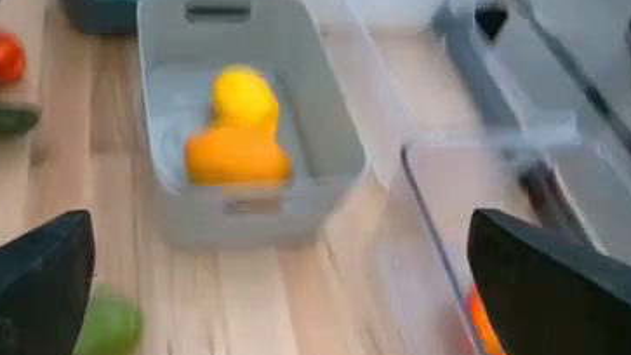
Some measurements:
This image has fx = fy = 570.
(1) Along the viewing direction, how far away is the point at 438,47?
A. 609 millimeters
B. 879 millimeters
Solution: A.
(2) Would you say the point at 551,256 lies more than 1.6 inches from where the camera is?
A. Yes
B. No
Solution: A.
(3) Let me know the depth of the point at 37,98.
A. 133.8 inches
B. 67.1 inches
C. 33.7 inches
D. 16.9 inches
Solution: D.
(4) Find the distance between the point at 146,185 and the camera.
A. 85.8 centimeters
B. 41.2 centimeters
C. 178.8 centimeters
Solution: B.
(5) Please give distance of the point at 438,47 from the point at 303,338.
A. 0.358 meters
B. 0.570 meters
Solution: A.
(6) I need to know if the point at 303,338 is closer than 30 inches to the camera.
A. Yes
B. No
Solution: A.
